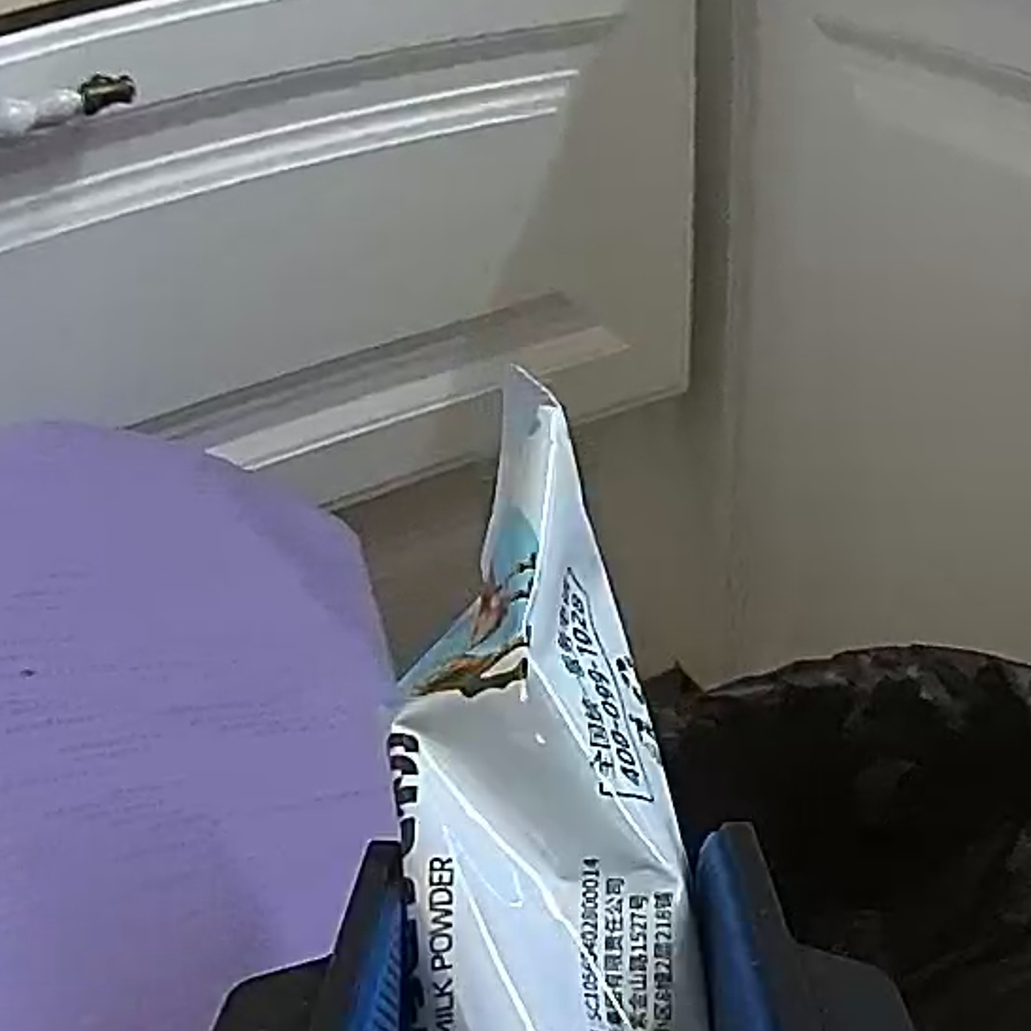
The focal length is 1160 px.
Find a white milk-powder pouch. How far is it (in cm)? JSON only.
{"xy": [556, 1020], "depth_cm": 10.2}
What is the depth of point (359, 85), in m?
0.537
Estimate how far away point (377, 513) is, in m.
0.738
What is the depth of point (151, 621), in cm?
26.6
